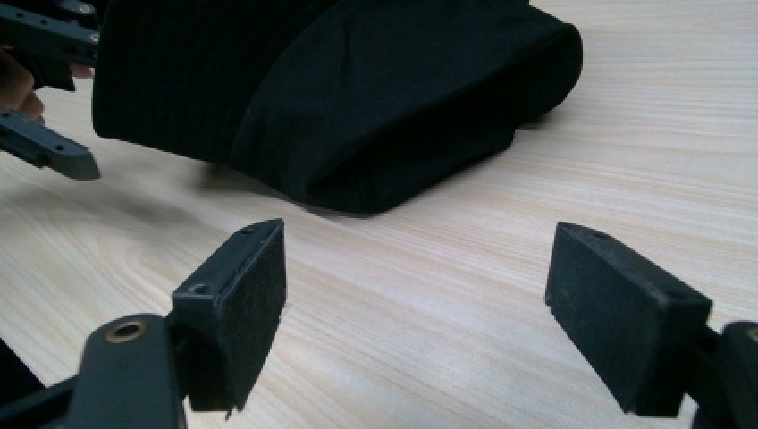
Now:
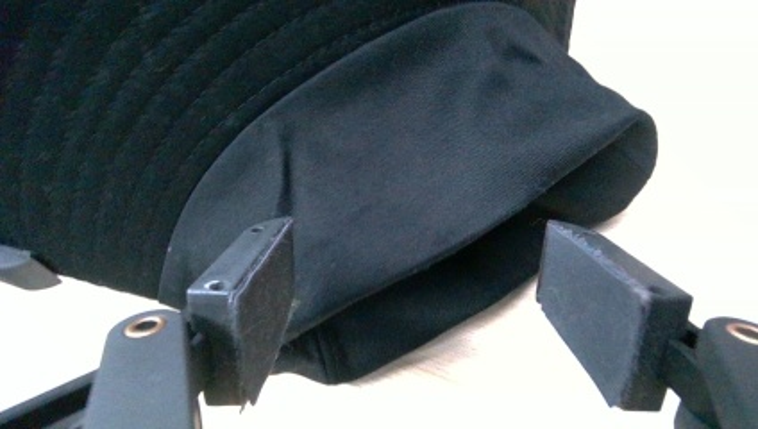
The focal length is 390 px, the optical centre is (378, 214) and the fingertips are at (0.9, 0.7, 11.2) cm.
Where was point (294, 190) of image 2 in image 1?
[351, 58]
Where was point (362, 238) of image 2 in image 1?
[399, 85]
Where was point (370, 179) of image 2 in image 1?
[403, 52]
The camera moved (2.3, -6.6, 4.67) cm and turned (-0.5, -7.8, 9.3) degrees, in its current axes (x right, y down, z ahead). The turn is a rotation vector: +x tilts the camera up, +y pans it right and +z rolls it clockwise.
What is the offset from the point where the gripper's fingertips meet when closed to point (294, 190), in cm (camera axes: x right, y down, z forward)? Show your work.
Match in image 1: (351, 58)
Lens distortion: small
Without the rotation = (351, 58) rotated by (0.5, 7.8, -9.3) degrees = (379, 57)
Disparity in y = 57 − 190 = -133 px
Pixels from centre = 57 − 214 = -157 px
Depth = (focal length × move down − pixels from centre × move ahead) ÷ disparity = (390 × (-6.6) − (-157) × 4.67) ÷ (-133) = (-2574 − (-733.19)) ÷ (-133) = -1840.81 ÷ (-133) = 13.8 cm
Right of the camera = (x − centre x) × depth ÷ focal length = (294 − 378) × 13.8 ÷ 390 = -3.0 cm
Down from the camera = (y − centre y) × depth ÷ focal length = (190 − 214) × 13.8 ÷ 390 = -0.8 cm
Offset = (right, down, depth) − fingertips = (-3.0, -0.8, 13.8) − (0.9, 0.7, 11.2) = (-3.9, -1.5, 2.6) cm
If I closed now, would that point be between the fingertips? no
